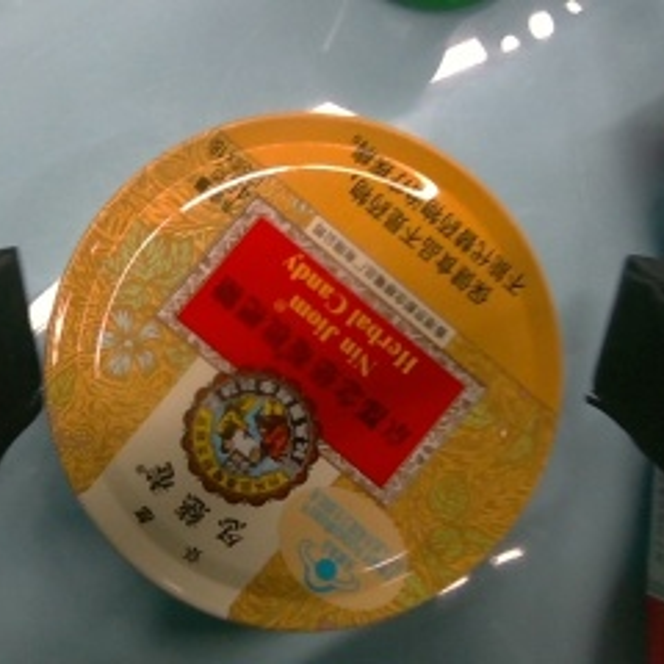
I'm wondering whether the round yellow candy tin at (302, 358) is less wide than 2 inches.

no

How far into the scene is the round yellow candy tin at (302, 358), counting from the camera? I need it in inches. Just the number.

3.0

